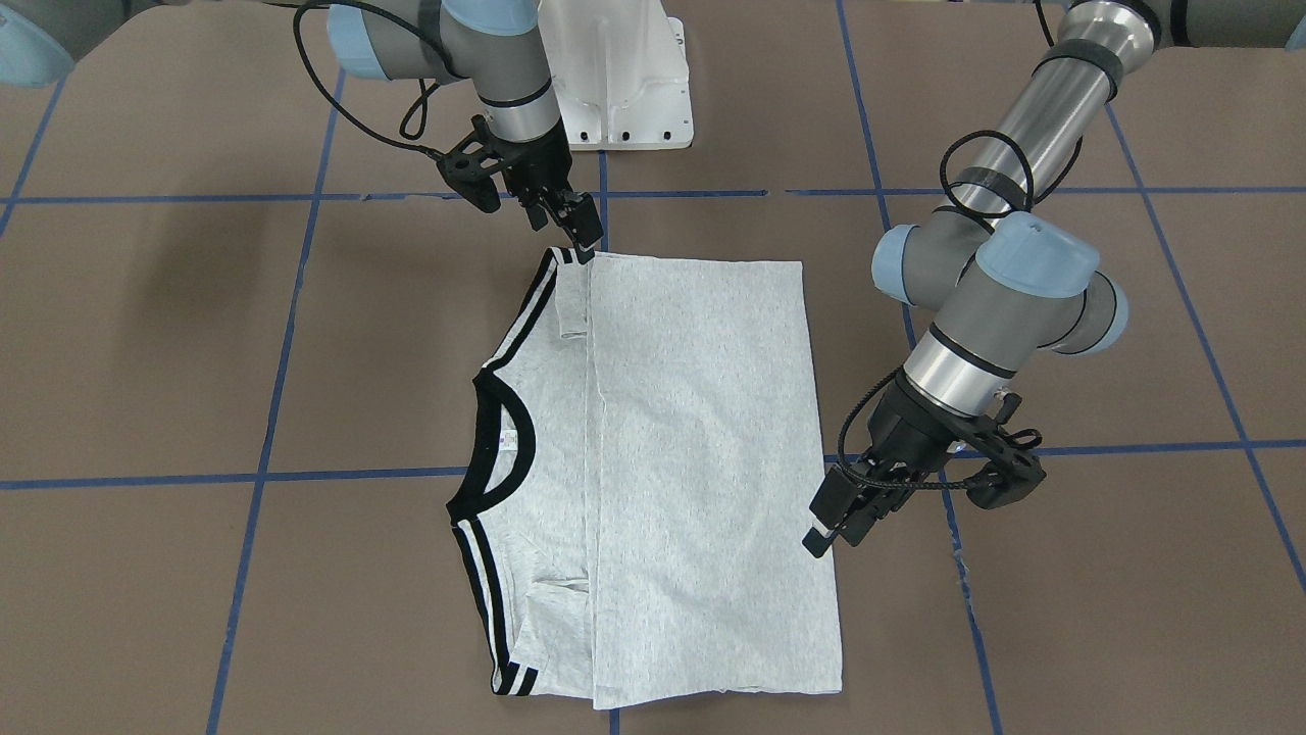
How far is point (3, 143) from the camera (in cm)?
98.9
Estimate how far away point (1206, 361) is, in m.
0.929
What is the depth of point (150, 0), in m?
0.775
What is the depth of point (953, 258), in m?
0.658
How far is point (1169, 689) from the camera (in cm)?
75.6
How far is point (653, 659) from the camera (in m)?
0.727
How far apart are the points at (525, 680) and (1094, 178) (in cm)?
105.5
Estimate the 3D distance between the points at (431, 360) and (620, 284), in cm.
25.9
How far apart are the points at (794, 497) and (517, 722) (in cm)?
38.4
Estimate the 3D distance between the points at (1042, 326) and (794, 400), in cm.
36.9
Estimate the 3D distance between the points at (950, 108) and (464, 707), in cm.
107.1
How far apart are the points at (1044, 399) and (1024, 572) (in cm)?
22.4
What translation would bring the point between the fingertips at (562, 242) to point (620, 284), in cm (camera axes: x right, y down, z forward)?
6.9, 4.5, 5.2
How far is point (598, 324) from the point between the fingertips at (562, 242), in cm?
11.1
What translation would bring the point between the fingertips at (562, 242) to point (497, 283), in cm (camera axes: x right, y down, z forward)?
-9.4, 4.3, 6.1
